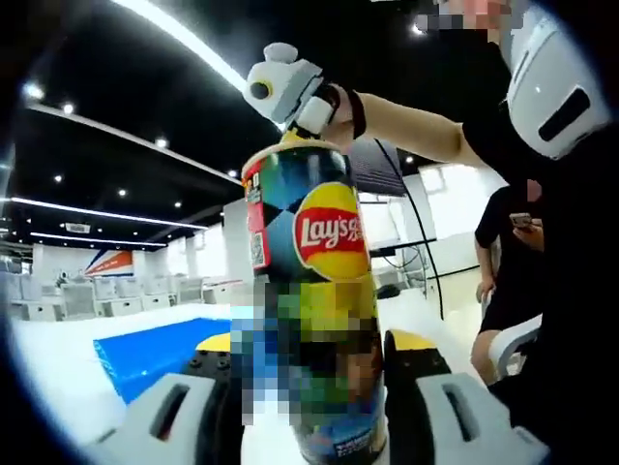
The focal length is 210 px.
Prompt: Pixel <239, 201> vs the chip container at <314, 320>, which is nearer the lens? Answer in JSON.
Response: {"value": "chip container at <314, 320>"}

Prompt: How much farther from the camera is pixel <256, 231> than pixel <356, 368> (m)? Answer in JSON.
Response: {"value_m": 0.02}

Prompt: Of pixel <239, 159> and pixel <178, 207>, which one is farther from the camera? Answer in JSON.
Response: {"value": "pixel <178, 207>"}

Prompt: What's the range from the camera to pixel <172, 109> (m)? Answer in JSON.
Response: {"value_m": 1.70}

